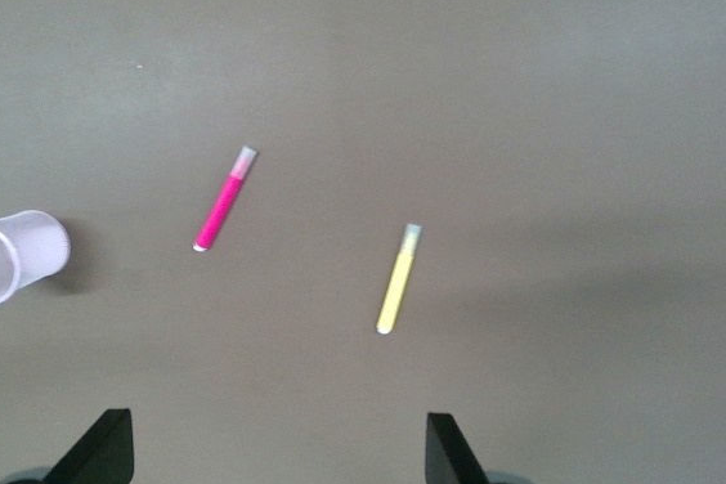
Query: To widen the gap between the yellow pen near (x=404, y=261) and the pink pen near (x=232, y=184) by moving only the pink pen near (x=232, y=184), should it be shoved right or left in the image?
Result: left
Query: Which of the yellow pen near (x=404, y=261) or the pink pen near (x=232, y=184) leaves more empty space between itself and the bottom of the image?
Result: the pink pen
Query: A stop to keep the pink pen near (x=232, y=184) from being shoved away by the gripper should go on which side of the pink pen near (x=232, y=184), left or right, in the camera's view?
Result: left
